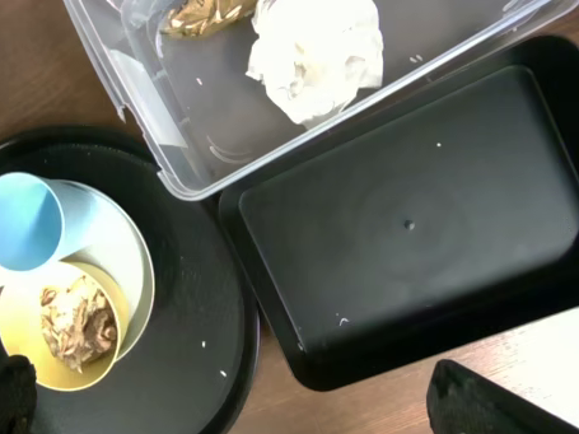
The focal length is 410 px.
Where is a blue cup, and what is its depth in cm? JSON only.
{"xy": [18, 223], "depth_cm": 33.8}
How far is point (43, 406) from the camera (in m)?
0.440
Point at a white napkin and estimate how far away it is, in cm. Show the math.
Pixel: (316, 57)
Endpoints: (248, 64), (382, 64)
Size in pixels = 382 - 248 = 134 px
Actual size ≈ 10.0 cm
Distance from the camera = focal length · actual size / size in pixels = 410 · 10.0 / 134 = 30.6 cm
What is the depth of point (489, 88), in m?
0.323
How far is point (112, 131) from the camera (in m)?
0.383
